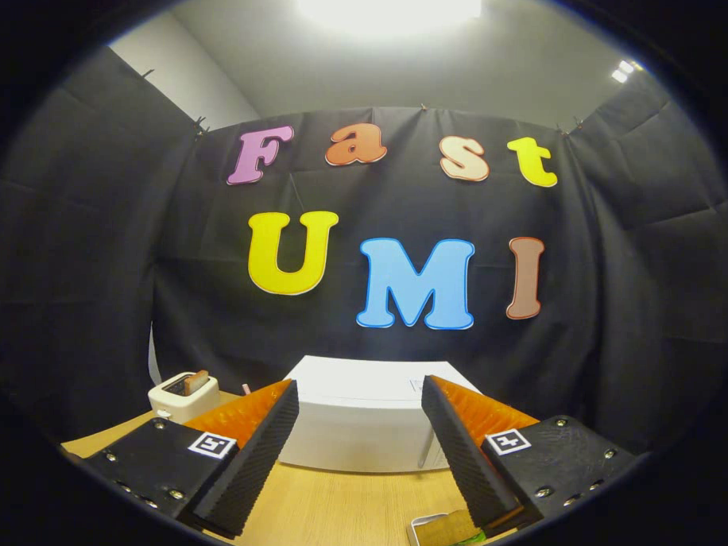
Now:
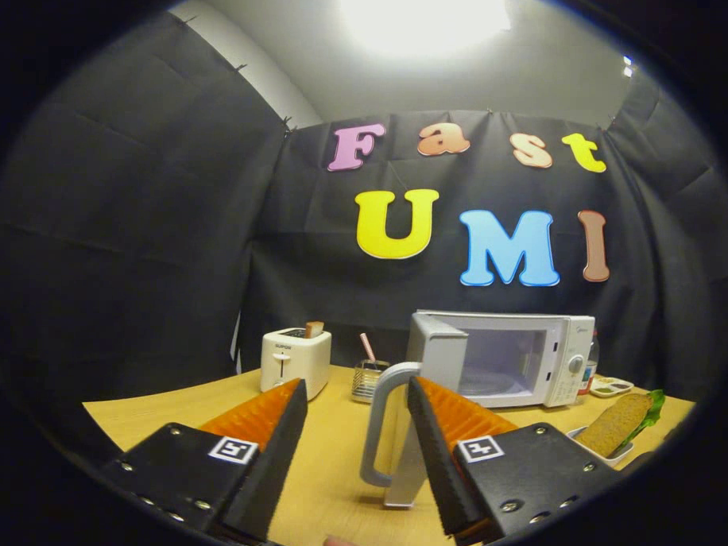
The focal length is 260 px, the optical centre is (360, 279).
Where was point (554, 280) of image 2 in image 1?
[467, 323]
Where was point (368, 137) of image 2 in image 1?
[273, 142]
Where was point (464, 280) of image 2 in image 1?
[361, 321]
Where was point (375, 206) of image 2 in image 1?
[268, 231]
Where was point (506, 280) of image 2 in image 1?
[409, 322]
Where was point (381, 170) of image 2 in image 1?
[281, 184]
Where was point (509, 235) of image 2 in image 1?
[418, 270]
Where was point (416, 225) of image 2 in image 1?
[309, 256]
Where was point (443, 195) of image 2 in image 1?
[346, 217]
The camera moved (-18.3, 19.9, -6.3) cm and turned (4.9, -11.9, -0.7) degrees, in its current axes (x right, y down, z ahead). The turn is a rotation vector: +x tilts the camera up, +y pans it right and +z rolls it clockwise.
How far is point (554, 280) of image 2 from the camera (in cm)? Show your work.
In image 1: (467, 323)
Lens distortion: too large to triangulate
Depth ≈ 67.7 cm
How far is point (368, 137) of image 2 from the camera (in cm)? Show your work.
In image 1: (273, 142)
Lens distortion: too large to triangulate
Depth ≈ 107.9 cm
